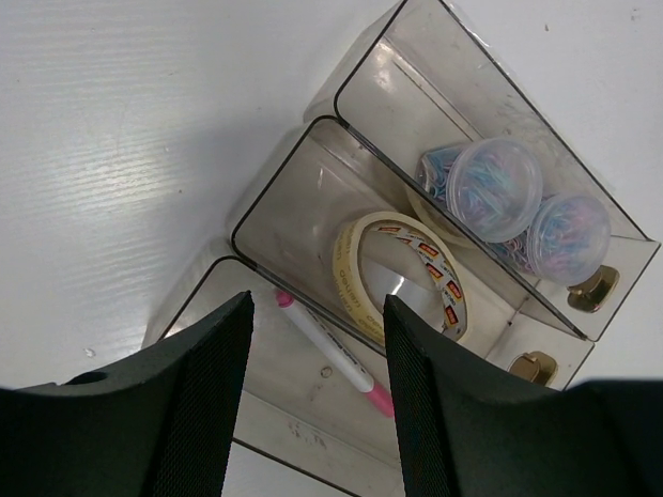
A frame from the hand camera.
How far back from the lens is point (173,79)? Give it in cm. Tell me briefly.

22.3 centimeters from the camera.

Judging from the image, how far is point (140,382) from point (173,79)? Give it in cm. Tell me briefly.

About 19.6 centimeters, straight-line.

which one is more distant point (140,382) or point (438,185)
Tell me briefly.

Farther: point (438,185)

